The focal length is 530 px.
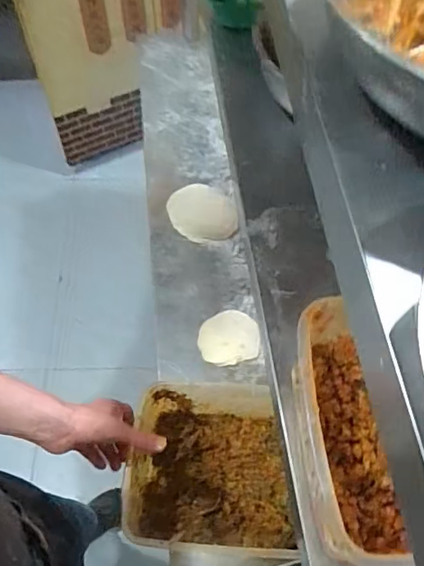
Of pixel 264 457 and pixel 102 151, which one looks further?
pixel 102 151

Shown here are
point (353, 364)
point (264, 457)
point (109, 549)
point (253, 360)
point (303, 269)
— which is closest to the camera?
point (353, 364)

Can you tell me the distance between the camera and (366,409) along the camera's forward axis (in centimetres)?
45.2

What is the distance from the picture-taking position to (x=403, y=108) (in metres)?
0.264

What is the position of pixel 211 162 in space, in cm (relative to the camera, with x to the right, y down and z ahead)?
(0.0, -20.9, 97.6)

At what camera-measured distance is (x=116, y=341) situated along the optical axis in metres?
1.608

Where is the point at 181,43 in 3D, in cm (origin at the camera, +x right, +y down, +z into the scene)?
(-5.5, -44.2, 106.1)

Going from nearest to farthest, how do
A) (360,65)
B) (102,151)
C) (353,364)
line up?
(360,65) → (353,364) → (102,151)

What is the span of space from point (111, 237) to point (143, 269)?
134mm

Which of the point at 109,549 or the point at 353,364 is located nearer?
the point at 353,364

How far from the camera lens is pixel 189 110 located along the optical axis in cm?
102.5

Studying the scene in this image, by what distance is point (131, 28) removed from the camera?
1319 millimetres

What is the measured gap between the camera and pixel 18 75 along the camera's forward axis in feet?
5.555

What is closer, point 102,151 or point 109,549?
point 109,549

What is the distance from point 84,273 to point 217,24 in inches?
40.58

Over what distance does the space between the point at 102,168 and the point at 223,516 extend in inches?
47.98

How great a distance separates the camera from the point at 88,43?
1.302 meters

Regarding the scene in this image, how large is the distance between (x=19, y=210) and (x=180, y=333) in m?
0.985

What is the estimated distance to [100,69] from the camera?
1412 mm

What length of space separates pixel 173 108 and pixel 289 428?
29.11 inches

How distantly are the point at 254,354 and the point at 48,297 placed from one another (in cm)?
97.9

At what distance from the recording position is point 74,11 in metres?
1.219

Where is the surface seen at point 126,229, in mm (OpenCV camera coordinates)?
(-257, -155, 1660)
